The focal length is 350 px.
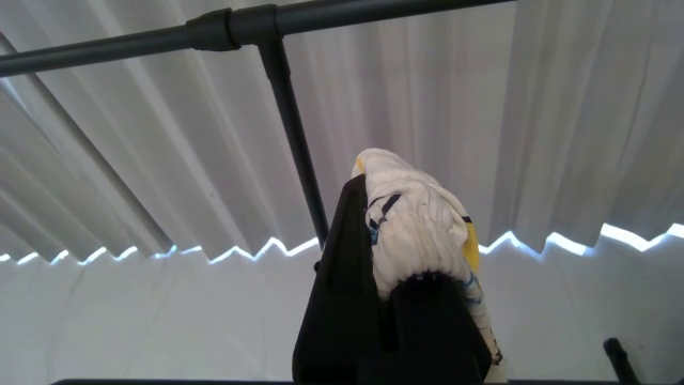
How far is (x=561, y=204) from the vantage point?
116.9 centimetres

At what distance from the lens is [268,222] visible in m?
1.39

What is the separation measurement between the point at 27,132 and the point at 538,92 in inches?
62.66

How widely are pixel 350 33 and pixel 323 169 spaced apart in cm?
45.7

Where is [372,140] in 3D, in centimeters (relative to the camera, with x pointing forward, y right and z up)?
(106.1, 10.8, 17.1)

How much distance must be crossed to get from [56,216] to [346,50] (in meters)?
1.44

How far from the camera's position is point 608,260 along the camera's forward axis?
4.028 feet

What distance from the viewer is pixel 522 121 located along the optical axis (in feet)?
3.19

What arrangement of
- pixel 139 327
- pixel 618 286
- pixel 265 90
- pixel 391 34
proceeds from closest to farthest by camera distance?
1. pixel 391 34
2. pixel 265 90
3. pixel 618 286
4. pixel 139 327

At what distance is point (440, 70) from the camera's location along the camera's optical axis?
2.917 ft

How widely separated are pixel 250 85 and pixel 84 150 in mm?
688

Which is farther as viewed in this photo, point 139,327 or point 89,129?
point 139,327

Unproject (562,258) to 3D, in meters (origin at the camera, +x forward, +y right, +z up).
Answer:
(1.267, 0.828, -0.224)

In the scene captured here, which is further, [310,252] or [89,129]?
[310,252]

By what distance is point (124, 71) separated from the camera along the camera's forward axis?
0.96 metres

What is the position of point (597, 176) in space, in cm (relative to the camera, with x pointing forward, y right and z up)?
(107.9, 81.9, 6.4)

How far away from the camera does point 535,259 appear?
128.4 cm

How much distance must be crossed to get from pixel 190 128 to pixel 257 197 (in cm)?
33.8

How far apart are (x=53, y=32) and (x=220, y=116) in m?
0.44

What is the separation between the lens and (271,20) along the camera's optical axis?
28.5 centimetres

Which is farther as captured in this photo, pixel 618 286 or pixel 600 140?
pixel 618 286

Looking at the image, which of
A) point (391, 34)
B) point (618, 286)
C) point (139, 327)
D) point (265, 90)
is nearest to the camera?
point (391, 34)

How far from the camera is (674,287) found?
113.5 centimetres
